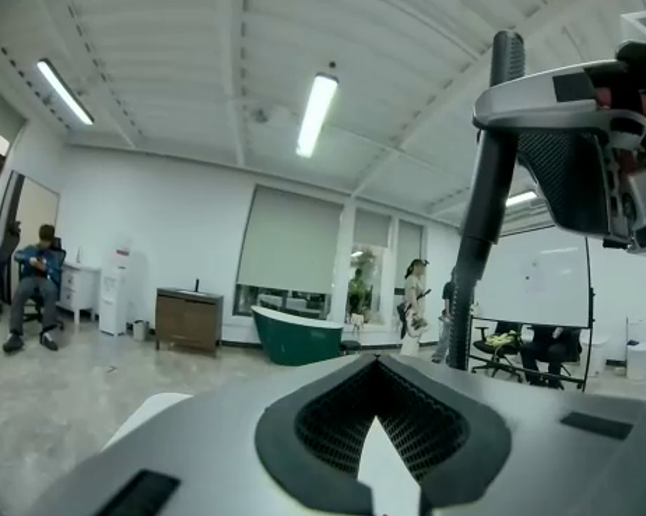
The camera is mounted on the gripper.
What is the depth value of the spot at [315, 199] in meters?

3.58 m

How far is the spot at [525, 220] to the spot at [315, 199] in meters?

3.98 m

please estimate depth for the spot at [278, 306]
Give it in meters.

3.34 m

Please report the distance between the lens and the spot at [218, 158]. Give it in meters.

2.99 m

